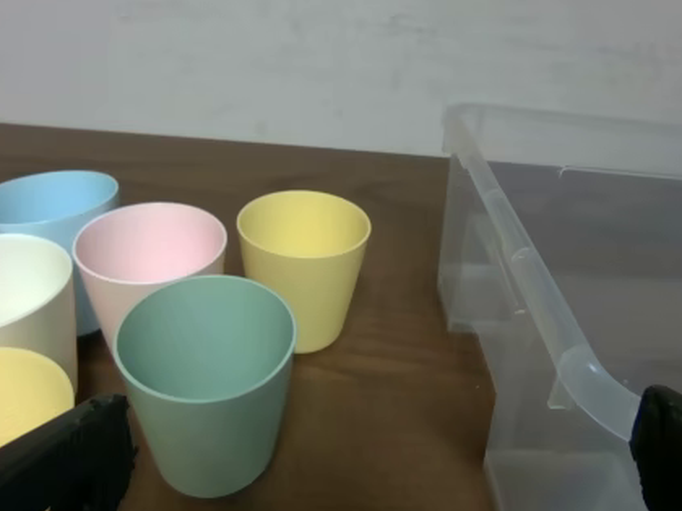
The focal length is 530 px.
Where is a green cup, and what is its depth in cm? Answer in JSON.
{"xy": [208, 377], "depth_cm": 27.8}
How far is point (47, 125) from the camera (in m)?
0.60
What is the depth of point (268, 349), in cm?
25.3
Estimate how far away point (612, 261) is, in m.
0.43
